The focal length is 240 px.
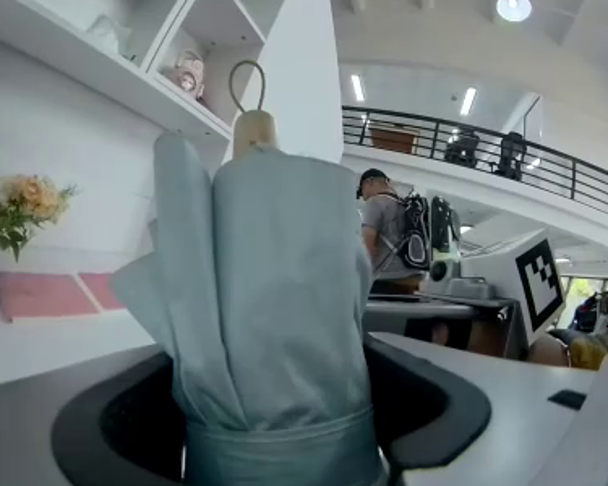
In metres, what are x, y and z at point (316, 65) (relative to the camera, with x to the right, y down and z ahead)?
(0.114, -1.151, 1.370)

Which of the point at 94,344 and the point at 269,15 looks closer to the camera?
the point at 94,344

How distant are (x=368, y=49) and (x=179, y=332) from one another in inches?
227.12

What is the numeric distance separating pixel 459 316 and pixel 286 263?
0.124 metres

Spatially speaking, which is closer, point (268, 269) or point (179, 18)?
point (268, 269)

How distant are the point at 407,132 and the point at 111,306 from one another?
15.591 ft

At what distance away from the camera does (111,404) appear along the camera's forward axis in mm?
50

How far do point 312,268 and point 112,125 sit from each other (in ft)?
2.304

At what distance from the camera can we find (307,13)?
106.6 centimetres

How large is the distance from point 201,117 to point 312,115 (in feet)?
4.009

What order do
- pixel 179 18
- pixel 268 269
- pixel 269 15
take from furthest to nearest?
pixel 269 15 → pixel 179 18 → pixel 268 269

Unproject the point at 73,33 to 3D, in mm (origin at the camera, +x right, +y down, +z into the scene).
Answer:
(-325, -302, 185)

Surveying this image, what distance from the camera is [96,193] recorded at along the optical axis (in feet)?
1.647

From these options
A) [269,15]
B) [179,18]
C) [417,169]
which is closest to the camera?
[179,18]

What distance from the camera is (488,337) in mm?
144

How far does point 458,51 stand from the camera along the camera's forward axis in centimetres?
357.3

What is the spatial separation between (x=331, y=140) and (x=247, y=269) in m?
2.156

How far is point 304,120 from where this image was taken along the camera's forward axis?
143.8 cm

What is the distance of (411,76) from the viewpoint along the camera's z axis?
4.290 meters

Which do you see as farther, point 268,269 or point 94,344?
point 94,344

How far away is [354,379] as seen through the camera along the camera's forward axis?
8.5 centimetres

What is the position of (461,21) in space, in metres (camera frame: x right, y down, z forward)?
(3.353, -4.298, 3.439)

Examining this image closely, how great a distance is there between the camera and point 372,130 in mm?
4227
